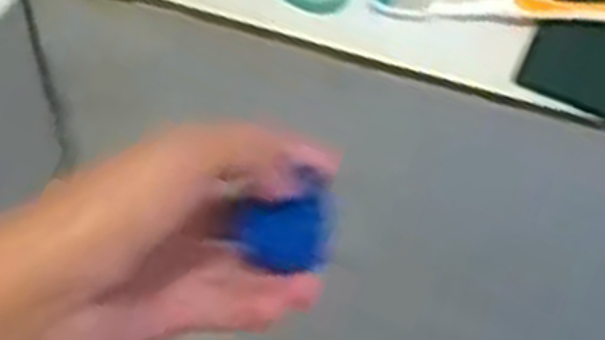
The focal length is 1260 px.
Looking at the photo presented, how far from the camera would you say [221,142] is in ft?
1.33

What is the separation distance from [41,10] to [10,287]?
0.36 metres

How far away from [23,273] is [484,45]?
333 mm

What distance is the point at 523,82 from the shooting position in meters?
0.63

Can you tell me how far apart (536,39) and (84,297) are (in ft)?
1.10

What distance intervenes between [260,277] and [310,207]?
3.2 cm

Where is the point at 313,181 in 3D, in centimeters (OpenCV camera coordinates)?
(0.4, 0.4, 45.0)

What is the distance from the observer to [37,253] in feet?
1.22

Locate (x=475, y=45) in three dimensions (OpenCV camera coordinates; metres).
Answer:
(0.088, -0.063, 0.638)

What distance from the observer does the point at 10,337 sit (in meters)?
0.37

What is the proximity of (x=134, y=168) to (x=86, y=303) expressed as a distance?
44 mm

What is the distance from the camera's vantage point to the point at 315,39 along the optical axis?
0.65 meters

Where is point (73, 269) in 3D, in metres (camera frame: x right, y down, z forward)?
(-0.069, 0.030, 0.379)

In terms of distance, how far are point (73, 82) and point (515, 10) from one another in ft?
0.82

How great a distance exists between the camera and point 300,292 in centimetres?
44.9

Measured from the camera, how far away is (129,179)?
390mm

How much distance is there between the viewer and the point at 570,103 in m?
0.63

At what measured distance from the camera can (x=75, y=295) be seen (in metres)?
0.38
